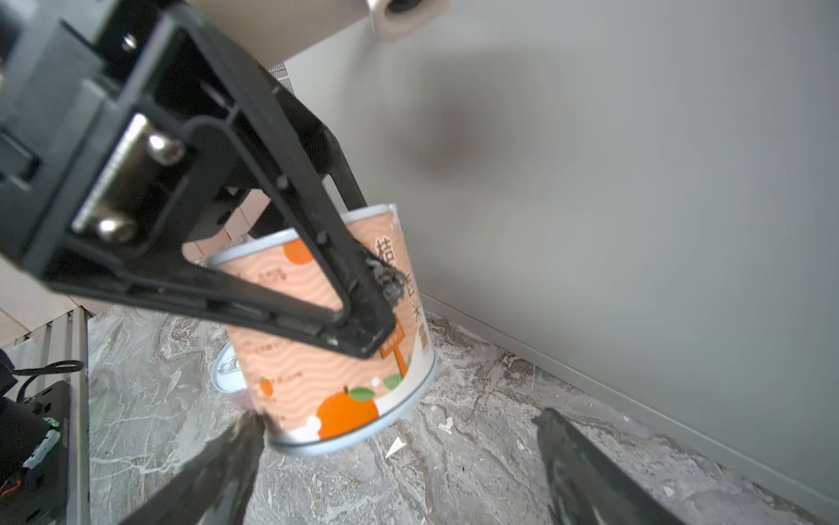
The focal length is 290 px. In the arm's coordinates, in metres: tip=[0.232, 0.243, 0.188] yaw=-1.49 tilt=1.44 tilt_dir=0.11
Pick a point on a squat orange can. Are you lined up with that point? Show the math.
Squat orange can: pixel (330, 398)
Going straight down, the gripper lands at: (395, 424)
Gap right in the image: about -0.016 m
Gap up in the image: about 0.001 m
Image right, in the arm's axes = (cos(yaw), sin(yaw)) = (cos(-1.49), sin(-1.49)) = (0.081, -0.997)
Image up, in the arm's axes = (-sin(yaw), cos(yaw)) = (0.997, 0.081)
Move = gap right * image right + gap up * image up = -0.016 * (0.081, -0.997) + 0.001 * (0.997, 0.081) = (0.000, 0.016) m
New position = tip + move = (0.232, 0.243) + (0.000, 0.016) = (0.232, 0.259) m
Distance to move = sqrt(0.000^2 + 0.016^2) = 0.016 m
Lined up (within 0.02 m)? 0.016 < 0.02, so yes
